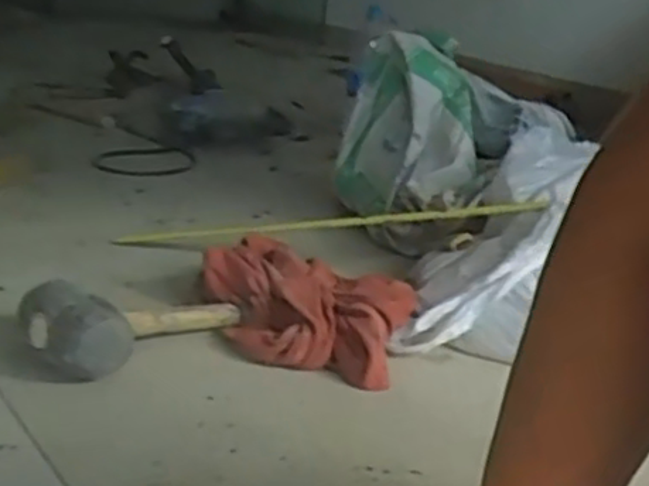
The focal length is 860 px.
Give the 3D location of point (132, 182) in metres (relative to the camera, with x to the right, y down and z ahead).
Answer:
(-0.331, -0.104, 1.495)

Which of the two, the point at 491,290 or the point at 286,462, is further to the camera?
the point at 491,290

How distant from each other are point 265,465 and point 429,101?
713 mm

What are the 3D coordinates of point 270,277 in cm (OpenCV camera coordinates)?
(-6.1, 3.9, 97.9)

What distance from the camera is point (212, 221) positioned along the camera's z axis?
1303mm

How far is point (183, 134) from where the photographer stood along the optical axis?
1.736 meters

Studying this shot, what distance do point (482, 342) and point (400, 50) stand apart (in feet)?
1.744

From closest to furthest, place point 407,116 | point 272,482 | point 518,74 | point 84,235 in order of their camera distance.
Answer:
point 272,482, point 84,235, point 407,116, point 518,74

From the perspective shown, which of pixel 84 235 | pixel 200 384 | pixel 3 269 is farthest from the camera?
pixel 84 235

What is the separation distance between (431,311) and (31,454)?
0.450 metres

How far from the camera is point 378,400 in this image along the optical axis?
0.868m

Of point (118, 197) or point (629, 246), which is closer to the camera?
point (629, 246)

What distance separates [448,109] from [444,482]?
683 millimetres

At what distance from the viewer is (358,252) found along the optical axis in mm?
1238

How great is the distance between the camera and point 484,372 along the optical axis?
3.141 feet

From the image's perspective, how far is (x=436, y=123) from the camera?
4.168 ft

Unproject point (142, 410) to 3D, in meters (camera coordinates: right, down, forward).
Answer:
(-0.167, 0.154, 0.795)

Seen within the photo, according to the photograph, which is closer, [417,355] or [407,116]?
[417,355]

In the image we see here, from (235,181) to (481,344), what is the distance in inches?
28.09

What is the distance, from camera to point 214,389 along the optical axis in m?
0.846

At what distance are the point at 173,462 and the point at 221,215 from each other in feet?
2.134

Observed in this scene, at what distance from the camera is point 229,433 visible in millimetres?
779

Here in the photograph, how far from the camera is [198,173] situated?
1.580 metres
